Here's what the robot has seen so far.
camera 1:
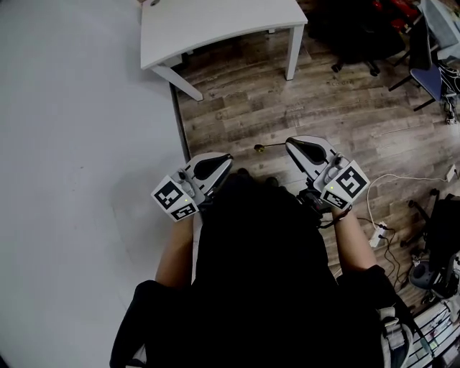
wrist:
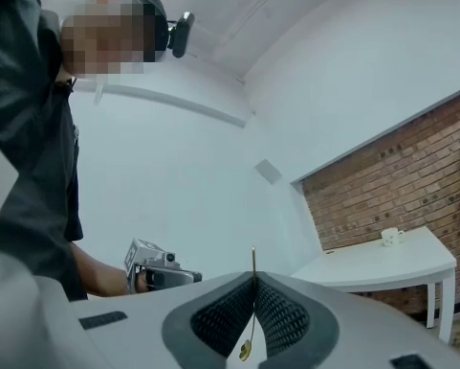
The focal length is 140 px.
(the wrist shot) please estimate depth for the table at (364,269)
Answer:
16.0in
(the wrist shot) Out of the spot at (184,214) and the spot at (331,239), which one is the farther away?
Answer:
the spot at (331,239)
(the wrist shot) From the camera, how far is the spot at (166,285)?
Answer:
7.5in
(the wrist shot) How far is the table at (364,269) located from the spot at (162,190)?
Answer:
43.8in
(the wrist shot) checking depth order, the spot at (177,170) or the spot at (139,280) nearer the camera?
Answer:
the spot at (139,280)
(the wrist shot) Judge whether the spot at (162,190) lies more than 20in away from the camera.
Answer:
yes
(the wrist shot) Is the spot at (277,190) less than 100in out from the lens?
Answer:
yes
